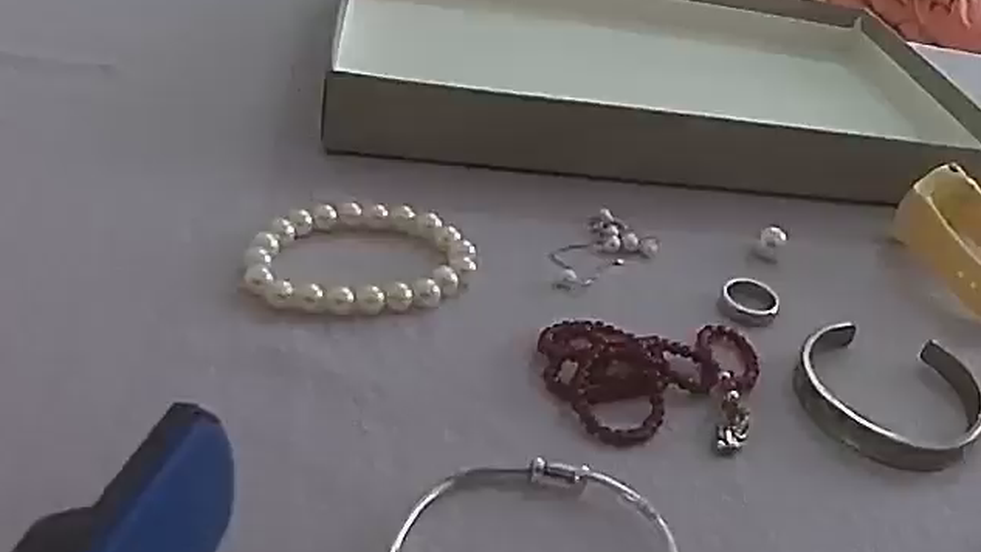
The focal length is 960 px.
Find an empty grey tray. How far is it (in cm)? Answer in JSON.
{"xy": [608, 129], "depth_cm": 38.8}
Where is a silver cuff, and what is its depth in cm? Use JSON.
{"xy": [888, 419], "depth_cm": 29.7}
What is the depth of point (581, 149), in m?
0.390
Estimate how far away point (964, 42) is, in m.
1.452
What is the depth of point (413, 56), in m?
0.467
